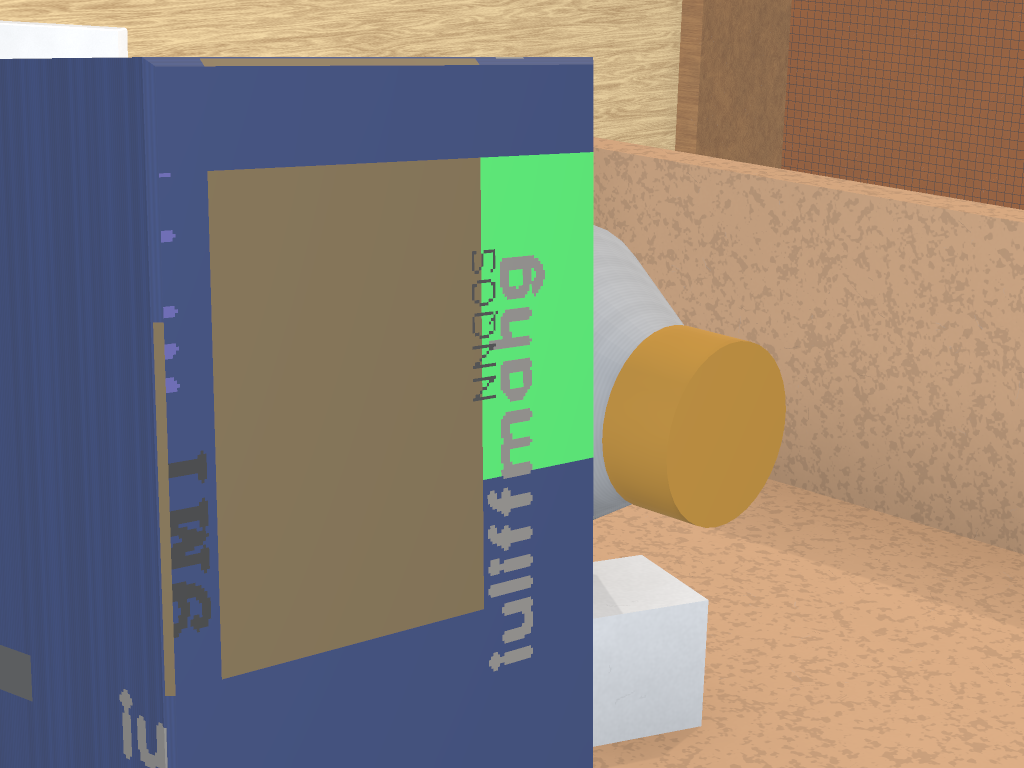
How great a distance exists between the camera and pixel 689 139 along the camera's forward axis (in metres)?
3.67

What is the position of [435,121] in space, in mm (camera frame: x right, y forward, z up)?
(-7, 199, 26)

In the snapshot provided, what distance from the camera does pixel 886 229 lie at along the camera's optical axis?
452 millimetres

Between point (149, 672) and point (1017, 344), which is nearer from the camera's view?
point (149, 672)

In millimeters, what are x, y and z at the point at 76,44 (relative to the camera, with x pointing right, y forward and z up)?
(-280, 1312, 218)

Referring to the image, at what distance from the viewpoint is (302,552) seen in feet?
0.63

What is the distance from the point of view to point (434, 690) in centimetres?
20.7

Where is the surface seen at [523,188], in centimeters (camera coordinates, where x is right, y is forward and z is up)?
(0.1, 20.8, 2.0)

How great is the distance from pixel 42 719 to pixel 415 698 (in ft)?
0.12

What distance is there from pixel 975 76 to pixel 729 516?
3574 millimetres

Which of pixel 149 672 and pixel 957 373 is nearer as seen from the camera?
pixel 149 672

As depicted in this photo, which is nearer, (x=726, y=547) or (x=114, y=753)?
(x=114, y=753)

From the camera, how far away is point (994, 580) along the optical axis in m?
0.43

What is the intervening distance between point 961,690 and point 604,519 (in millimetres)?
108

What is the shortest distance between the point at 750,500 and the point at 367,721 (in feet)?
0.45

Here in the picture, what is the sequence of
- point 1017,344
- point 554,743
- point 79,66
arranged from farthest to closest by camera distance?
point 1017,344
point 554,743
point 79,66

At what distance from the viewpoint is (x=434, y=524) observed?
20.4 cm

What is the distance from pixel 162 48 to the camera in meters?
3.21

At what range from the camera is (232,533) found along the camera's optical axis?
186 mm

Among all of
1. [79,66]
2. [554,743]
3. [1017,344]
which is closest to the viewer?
[79,66]

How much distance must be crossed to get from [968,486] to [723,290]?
3.04 inches

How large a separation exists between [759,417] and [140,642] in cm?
15.8

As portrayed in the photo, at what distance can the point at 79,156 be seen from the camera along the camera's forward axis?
0.18 m
